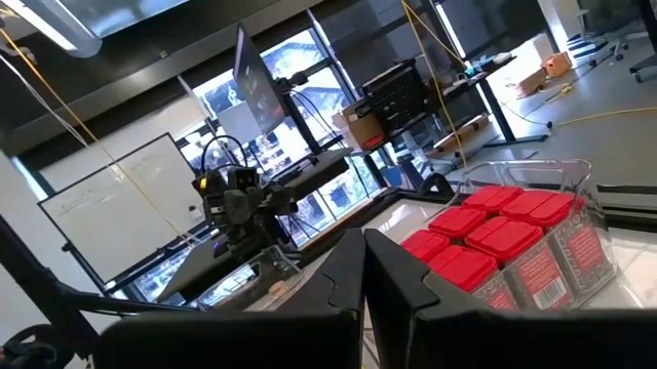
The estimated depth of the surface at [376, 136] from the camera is 270.3 cm.
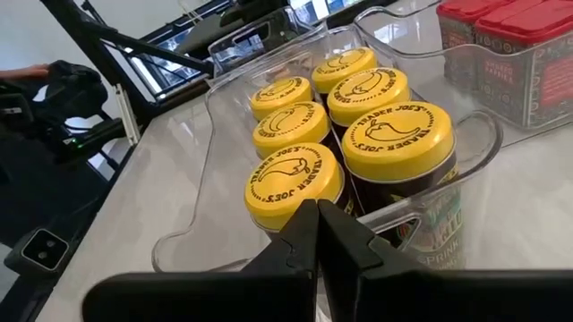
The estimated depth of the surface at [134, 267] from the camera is 31.5 cm.
